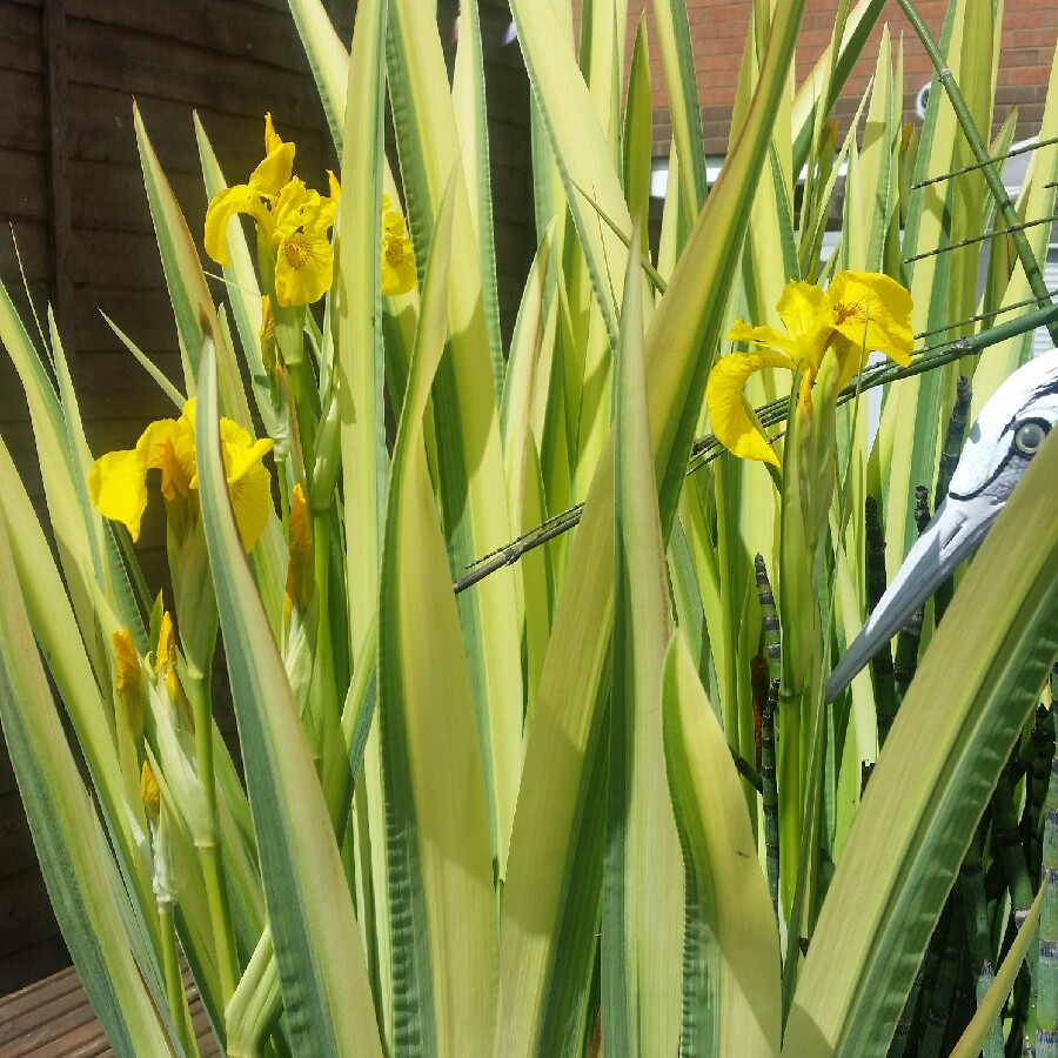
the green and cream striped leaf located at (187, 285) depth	1030 millimetres
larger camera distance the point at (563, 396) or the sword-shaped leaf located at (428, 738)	the point at (563, 396)
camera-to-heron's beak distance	787 millimetres
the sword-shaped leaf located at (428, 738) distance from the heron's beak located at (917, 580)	232 millimetres
